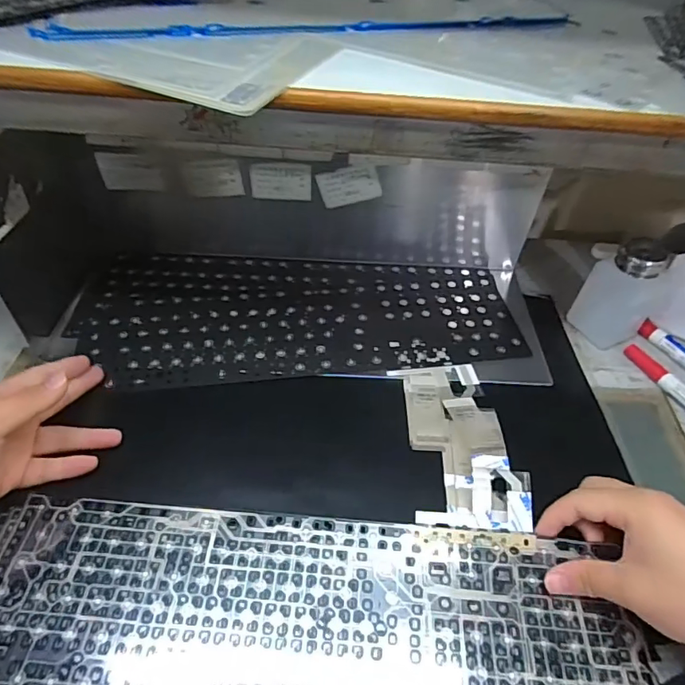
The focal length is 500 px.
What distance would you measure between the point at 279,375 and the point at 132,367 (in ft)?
0.44

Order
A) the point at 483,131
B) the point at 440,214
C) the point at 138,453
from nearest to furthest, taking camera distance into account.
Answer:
the point at 483,131, the point at 138,453, the point at 440,214

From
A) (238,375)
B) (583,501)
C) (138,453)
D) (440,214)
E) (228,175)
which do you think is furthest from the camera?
(440,214)

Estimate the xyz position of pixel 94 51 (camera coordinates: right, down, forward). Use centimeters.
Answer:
(-14.4, -16.9, 29.4)

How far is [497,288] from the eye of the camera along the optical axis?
1.830 ft

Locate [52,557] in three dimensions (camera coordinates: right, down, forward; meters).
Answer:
(-0.196, 0.145, 0.339)

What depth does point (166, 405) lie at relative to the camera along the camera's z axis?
43.3cm

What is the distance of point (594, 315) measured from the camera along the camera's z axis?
506 mm

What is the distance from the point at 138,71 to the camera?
0.28m

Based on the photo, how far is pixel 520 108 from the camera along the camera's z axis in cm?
27.3

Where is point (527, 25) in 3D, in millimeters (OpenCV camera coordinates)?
(139, -238, 377)

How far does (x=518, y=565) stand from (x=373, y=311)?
0.886 ft

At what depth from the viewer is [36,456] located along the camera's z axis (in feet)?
1.23

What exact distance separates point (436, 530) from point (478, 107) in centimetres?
27.5

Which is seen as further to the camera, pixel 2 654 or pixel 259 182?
pixel 259 182

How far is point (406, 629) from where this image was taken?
0.32 m

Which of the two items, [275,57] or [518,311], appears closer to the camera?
[275,57]

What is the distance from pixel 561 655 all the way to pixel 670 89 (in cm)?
35.4

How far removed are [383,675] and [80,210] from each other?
554mm

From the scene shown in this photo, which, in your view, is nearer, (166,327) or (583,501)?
(583,501)

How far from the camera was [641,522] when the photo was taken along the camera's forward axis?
30.6 cm

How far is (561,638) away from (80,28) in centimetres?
49.3

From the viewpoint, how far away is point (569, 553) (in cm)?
34.5
